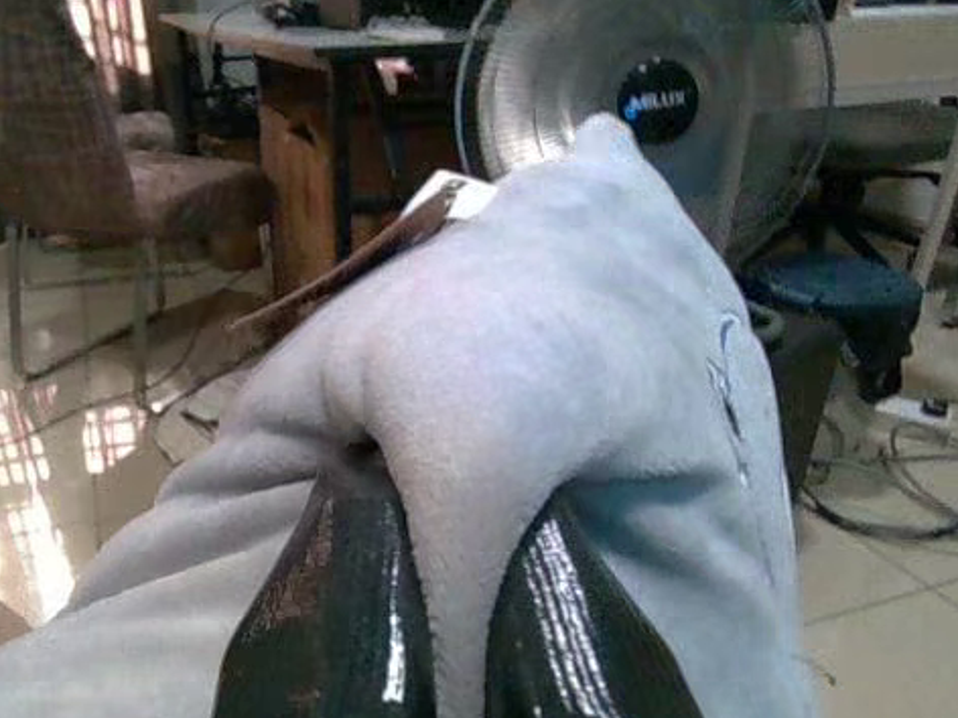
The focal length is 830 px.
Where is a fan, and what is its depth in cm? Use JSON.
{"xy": [662, 15], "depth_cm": 94.8}
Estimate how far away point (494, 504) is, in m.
0.069
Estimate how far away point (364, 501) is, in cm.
7.3
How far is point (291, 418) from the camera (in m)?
0.111
